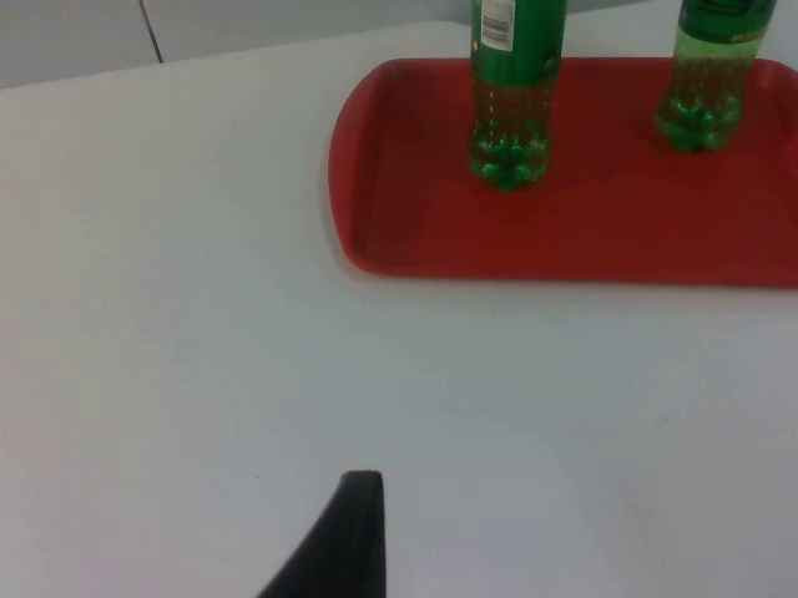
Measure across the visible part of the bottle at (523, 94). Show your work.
True size ≈ 5.4 cm
Opposite edges: (474, 93), (553, 95)
Size in the image = √((553 − 474)² + (95 − 93)²) = 79 px
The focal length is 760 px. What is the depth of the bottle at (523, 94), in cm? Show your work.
Distance = focal length × true size / size in the image = 760 × 5.4 / 79 = 51.9 cm
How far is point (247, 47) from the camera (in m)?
0.727
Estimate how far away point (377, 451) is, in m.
0.444
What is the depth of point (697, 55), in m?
0.539
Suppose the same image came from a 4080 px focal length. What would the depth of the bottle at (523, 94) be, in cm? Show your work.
Distance = focal length × true size / size in the image = 4080 × 5.4 / 79 = 278.9 cm
